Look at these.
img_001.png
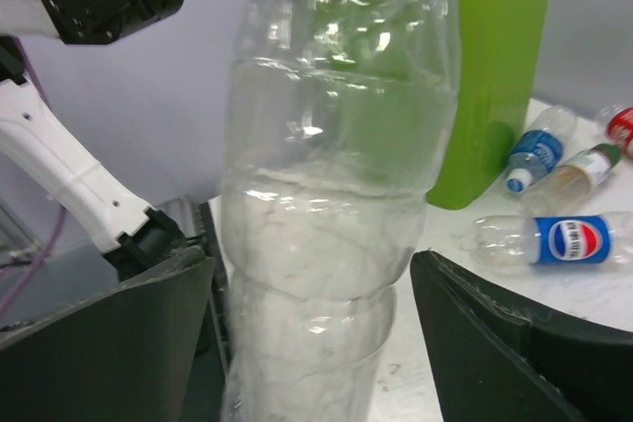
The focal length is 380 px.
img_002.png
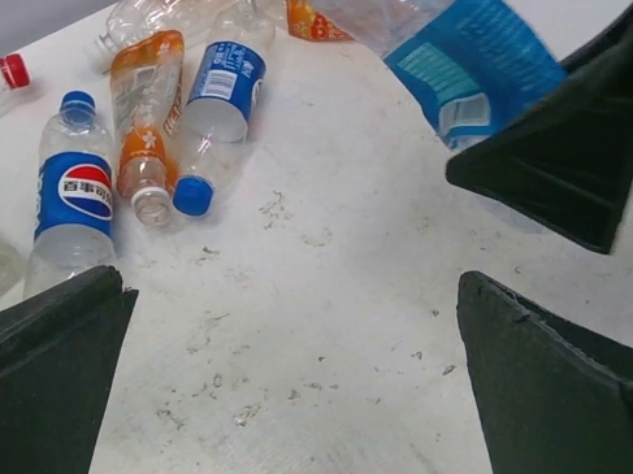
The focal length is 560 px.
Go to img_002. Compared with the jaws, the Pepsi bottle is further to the left in the image.
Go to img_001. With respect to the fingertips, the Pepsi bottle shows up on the right side of the frame.
